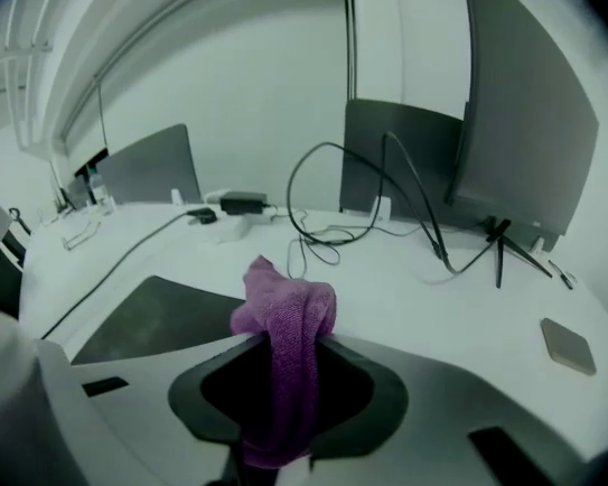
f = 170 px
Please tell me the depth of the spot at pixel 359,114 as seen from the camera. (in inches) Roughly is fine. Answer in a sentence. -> From the viewpoint of this photo, the spot at pixel 359,114 is 11in away.
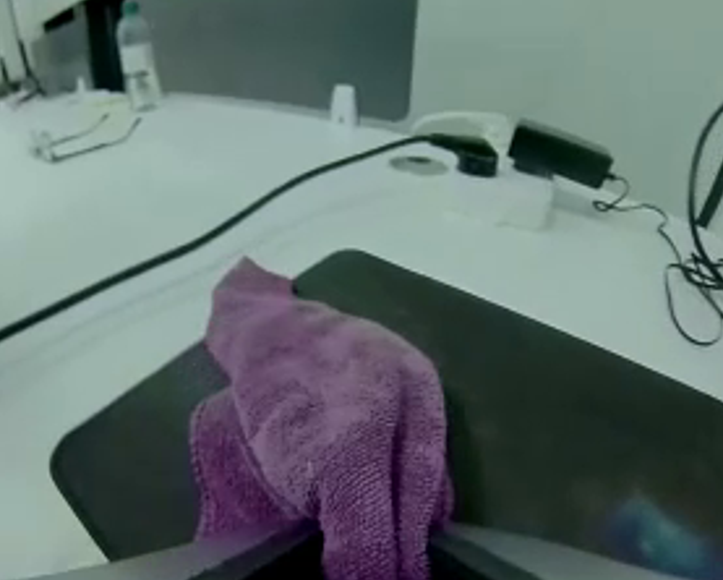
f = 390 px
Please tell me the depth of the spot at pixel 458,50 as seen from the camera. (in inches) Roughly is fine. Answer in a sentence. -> From the viewpoint of this photo, the spot at pixel 458,50 is 27in away.
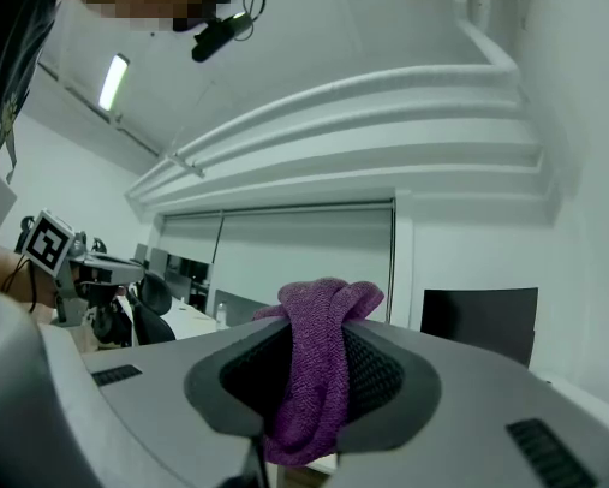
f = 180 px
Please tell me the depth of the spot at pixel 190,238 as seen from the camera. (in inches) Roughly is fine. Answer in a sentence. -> From the viewpoint of this photo, the spot at pixel 190,238 is 86in away.
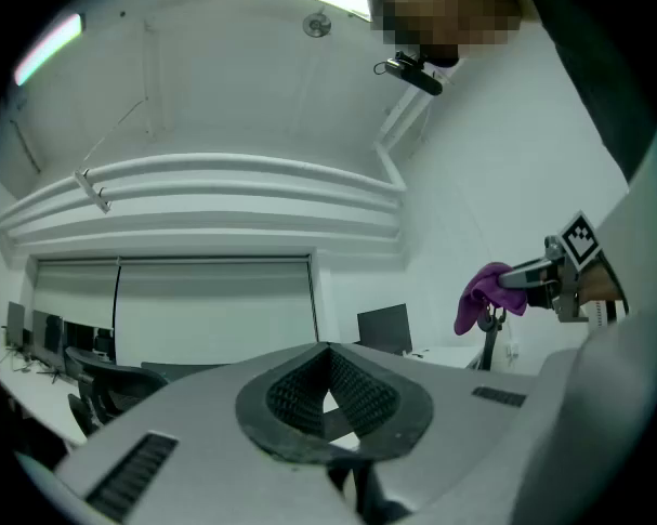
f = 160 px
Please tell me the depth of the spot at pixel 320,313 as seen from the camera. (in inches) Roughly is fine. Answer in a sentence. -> From the viewpoint of this photo, the spot at pixel 320,313 is 49in away.
